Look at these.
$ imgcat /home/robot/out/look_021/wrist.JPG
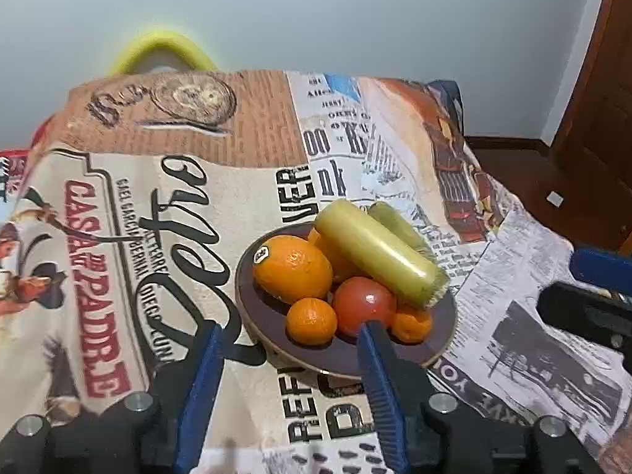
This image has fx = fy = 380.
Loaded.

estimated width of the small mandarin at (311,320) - 3.7 cm
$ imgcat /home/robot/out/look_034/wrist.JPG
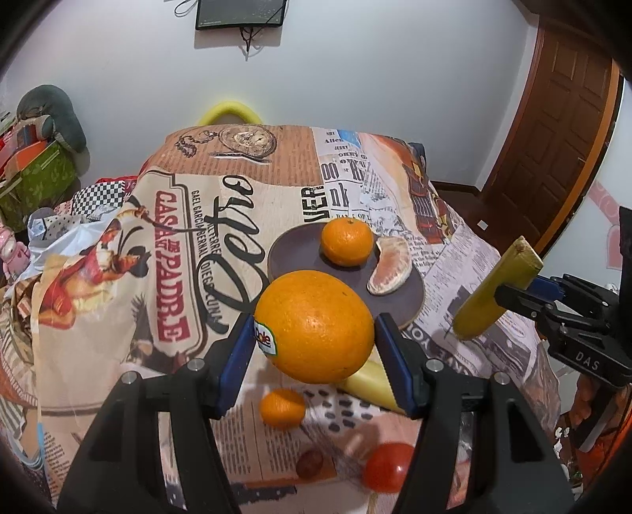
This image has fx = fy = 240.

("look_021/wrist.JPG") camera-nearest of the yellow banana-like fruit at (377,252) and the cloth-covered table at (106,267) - the yellow banana-like fruit
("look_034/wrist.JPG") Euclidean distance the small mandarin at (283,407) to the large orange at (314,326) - 10.9 cm
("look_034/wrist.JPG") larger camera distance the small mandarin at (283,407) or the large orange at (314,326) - the small mandarin
